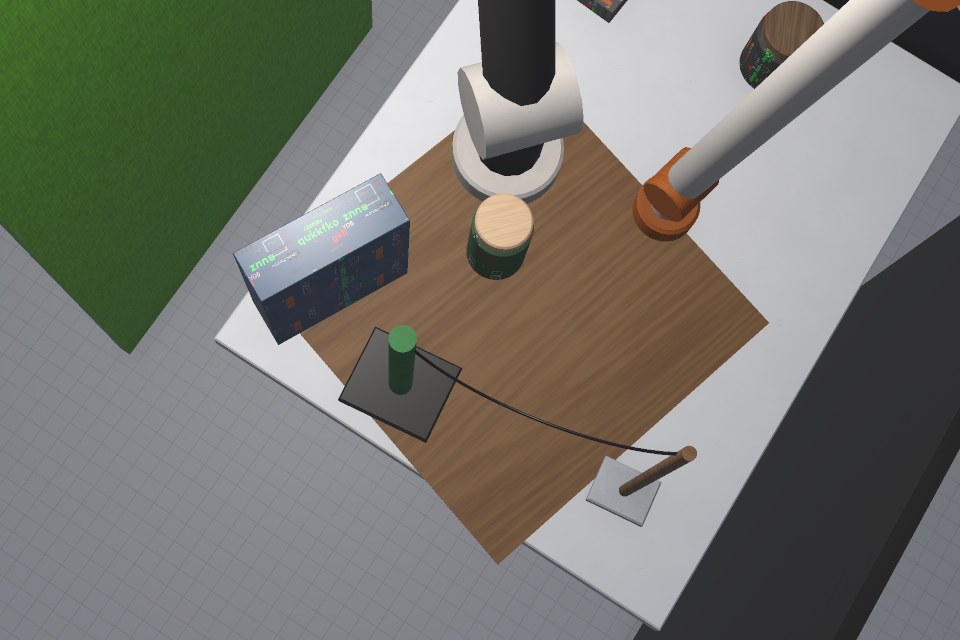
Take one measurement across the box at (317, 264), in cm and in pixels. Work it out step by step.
Actual size ≈ 17.0 cm
Edge pixels: (253, 300), (406, 215)
Size in the image = √((406 − 253)² + (300 − 215)²) = 175 px
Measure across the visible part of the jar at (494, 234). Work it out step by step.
Actual size ≈ 6.3 cm
Edge pixels: (471, 226), (528, 247)
Size in the image = √((528 − 471)² + (247 − 226)²) = 61 px
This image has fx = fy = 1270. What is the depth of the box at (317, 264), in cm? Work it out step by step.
Distance from the camera = focal length × actual size ÷ size in the image = 1270 × 17.0 ÷ 175 = 123.4 cm
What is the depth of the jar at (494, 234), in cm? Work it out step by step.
Distance from the camera = focal length × actual size ÷ size in the image = 1270 × 6.3 ÷ 61 = 131.2 cm
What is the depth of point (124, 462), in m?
2.217
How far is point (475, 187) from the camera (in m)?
1.427
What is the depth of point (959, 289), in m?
1.572
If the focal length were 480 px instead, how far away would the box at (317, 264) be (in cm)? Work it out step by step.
Distance from the camera = focal length × actual size ÷ size in the image = 480 × 17.0 ÷ 175 = 46.6 cm
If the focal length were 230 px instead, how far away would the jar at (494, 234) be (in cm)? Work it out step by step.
Distance from the camera = focal length × actual size ÷ size in the image = 230 × 6.3 ÷ 61 = 23.8 cm
